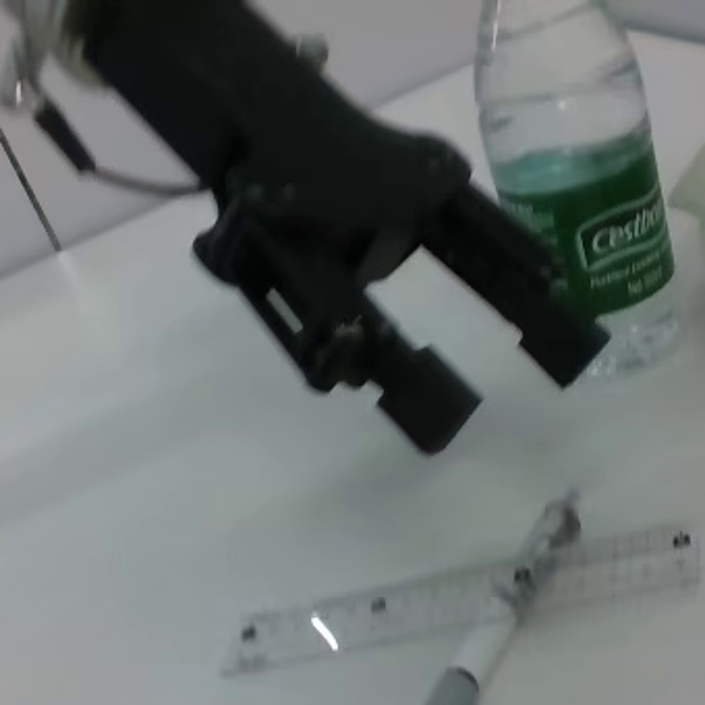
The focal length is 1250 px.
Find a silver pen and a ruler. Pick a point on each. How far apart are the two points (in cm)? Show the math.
Silver pen: at (455, 695), depth ≈ 37.1 cm
Ruler: at (658, 558), depth ≈ 40.3 cm
Difference across the image ≈ 7.8 cm
Depth difference = 40.3 − 37.1 = 3.2 cm
Straight-line distance = √(difference across the image² + depth difference²) = √(7.8² + 3.2²) = 8.4 cm
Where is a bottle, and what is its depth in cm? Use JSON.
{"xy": [560, 94], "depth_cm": 43.9}
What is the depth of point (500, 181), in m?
0.470
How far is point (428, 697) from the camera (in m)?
0.378
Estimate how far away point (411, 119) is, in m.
0.838
